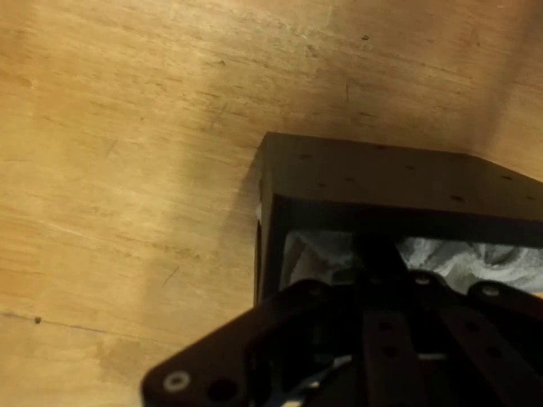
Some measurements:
Check: the surface at 313,307 nearer than 2 in to camera? Answer in JSON.
=> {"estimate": false}
How far are the surface at 313,307 and the surface at 279,40 from each other? Answer in inches. Answer in JSON.
=> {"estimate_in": 7.0}
Verify: the surface at 382,110 has smaller depth from the camera than the surface at 529,379. Answer in JSON.
=> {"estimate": false}
